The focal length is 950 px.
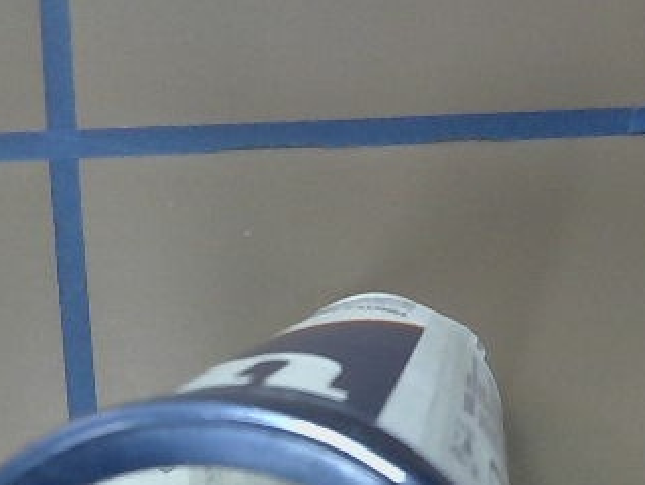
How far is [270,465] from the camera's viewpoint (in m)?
0.123

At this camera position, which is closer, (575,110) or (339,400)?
(339,400)

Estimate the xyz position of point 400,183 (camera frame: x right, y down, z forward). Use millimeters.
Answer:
(27, -20, 327)

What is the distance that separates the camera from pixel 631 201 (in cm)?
32.0

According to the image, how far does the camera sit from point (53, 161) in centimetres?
33.7

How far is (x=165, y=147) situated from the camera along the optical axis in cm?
33.4

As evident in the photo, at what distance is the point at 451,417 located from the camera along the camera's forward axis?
15.8 cm

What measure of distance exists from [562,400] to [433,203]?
82mm

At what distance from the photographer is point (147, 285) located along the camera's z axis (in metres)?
0.333

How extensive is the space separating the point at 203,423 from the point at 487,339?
0.680 ft

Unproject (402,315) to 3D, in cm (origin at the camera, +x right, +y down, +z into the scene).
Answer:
(2.7, 2.5, 32.4)

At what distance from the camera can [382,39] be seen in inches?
12.97

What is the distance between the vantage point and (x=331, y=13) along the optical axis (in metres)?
0.331

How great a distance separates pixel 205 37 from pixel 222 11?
0.034 feet

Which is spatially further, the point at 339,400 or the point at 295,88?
the point at 295,88

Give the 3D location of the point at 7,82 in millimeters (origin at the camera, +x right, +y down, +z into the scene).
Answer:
(-105, -53, 339)

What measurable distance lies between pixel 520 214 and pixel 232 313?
0.343 ft

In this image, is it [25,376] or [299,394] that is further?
[25,376]

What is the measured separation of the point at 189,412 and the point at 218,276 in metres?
0.202

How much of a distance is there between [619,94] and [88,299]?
19.5 cm

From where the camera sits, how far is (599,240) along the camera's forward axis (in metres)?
0.321
